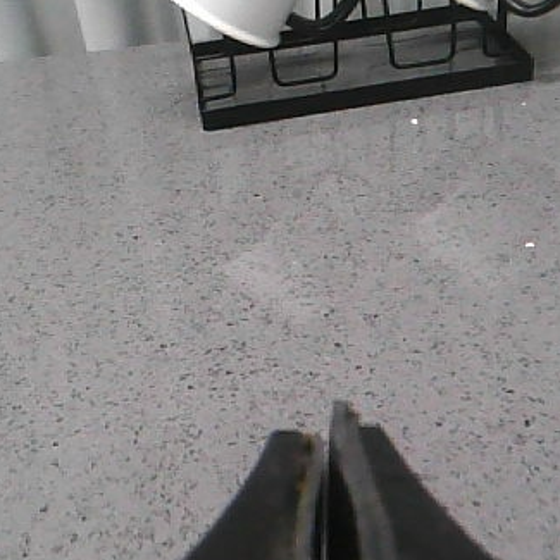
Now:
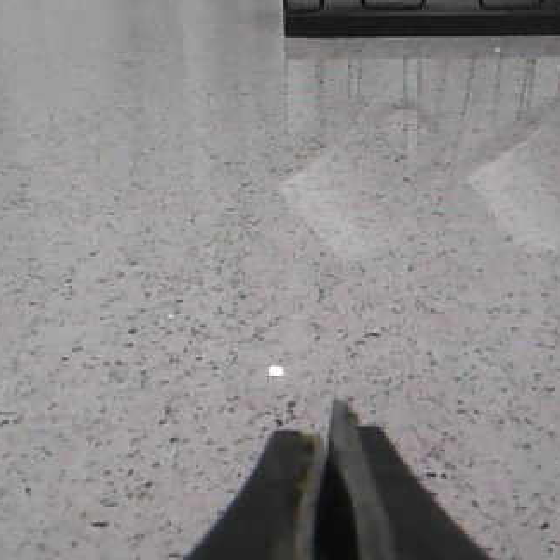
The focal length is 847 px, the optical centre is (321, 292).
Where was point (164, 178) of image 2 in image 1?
[97, 376]
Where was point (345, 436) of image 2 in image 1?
on the gripper
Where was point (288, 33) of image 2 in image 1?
[206, 127]
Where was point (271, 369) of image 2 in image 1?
out of view
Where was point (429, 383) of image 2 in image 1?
out of view
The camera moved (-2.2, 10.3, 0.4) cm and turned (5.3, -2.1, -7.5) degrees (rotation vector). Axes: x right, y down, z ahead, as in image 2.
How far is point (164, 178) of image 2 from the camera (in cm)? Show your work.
Match in image 1: (97, 376)
Lens distortion: small
Corrected for the turn = (97, 376) rotated by (-5.3, 2.1, 7.5) degrees = (113, 426)
Shift in y = 426 − 178 = 248 px
Pixels from centre = 426 − 292 = 134 px
Depth = (focal length × move down − pixels from centre × move ahead) / shift = (847 × 10.3 − 134 × 0.4) / 248 = (8724.1 − 53.6) / 248 = 8670.5 / 248 = 35.0 cm
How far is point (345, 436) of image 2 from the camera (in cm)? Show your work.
Match in image 1: it moves with the camera, so can't triangulate
Depth by eye ≈ 11.0 cm
